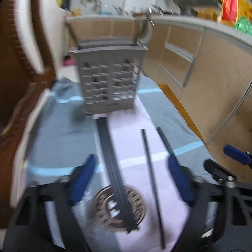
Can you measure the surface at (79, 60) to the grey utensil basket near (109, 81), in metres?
~0.079 metres
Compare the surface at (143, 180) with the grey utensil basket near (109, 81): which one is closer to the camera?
The surface at (143, 180)
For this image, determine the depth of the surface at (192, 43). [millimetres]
~550 millimetres
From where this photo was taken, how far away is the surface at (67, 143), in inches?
~8.8 inches
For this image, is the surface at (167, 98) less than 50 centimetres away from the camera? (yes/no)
Yes
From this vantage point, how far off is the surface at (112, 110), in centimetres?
~29.5 centimetres
